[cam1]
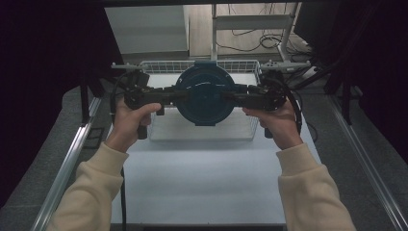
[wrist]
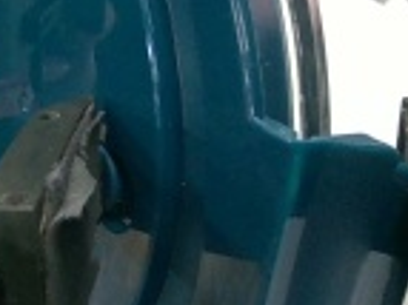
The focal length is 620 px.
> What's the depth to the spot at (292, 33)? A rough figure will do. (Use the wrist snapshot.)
About 81 mm.
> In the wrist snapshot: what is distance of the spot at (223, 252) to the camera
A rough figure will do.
About 84 mm.
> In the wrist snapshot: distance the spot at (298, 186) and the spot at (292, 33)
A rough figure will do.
About 22 mm.
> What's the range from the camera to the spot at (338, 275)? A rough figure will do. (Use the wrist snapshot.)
About 79 mm.
